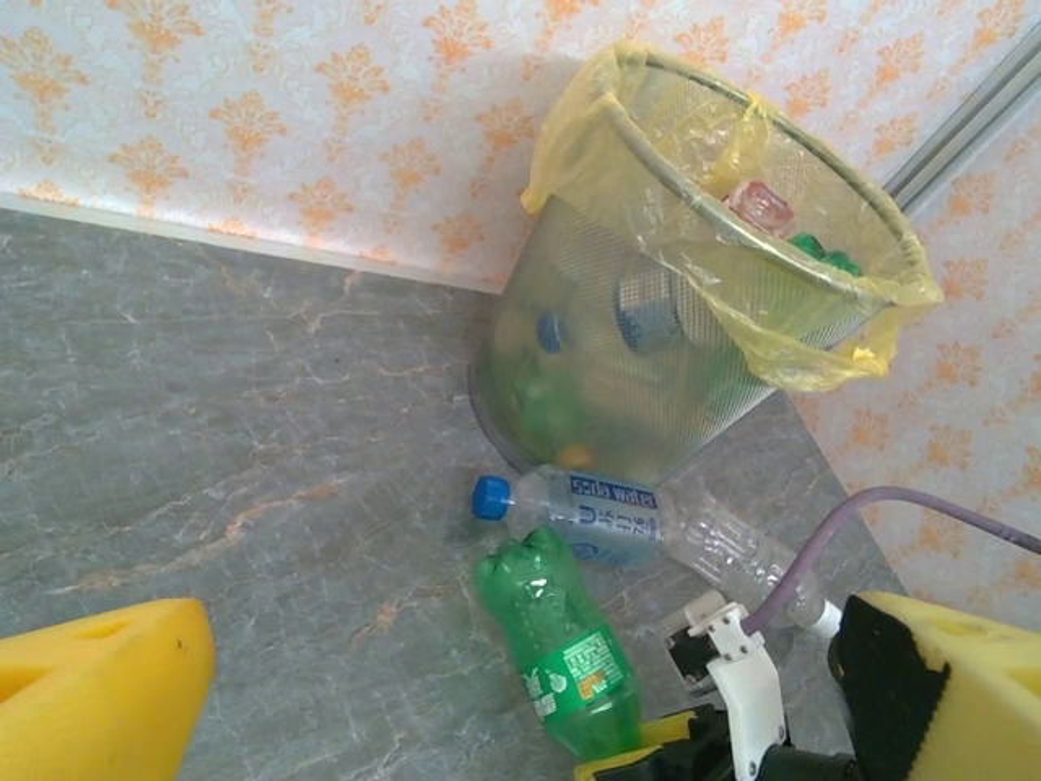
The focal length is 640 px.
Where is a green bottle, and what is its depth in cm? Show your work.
Location: (570, 659)
Opposite edges: (517, 670), (608, 627)
Apparent span = sqrt((608 - 517)^2 + (670 - 627)^2) = 101 px
Actual span: about 5.8 cm
Distance from the camera = focal length * actual span / apparent span = 640 * 5.8 / 101 = 36.8 cm
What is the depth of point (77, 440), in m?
0.404
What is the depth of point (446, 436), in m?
0.535
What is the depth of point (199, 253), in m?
0.548
